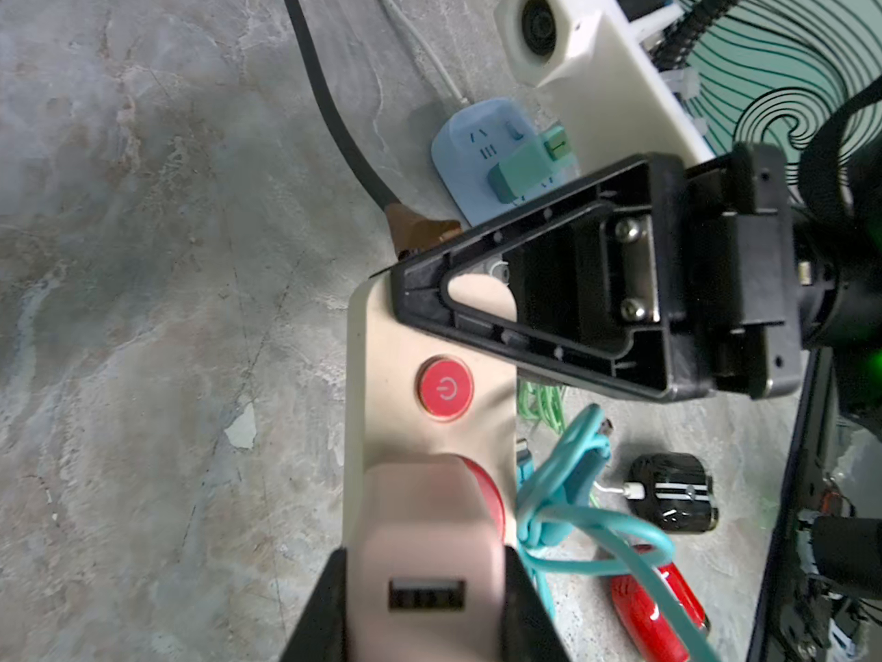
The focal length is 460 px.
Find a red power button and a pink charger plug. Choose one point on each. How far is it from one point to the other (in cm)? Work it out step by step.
Red power button: pixel (445, 388), depth ≈ 12.4 cm
Pink charger plug: pixel (431, 523), depth ≈ 7.7 cm
Difference across the image ≈ 1.4 cm
Depth difference = 12.4 - 7.7 = 4.7 cm
Total distance = √(difference across the image² + depth difference²) = √(1.4² + 4.7²) = 4.9 cm
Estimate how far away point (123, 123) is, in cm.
25.1
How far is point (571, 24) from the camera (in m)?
0.14
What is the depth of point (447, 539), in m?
0.08
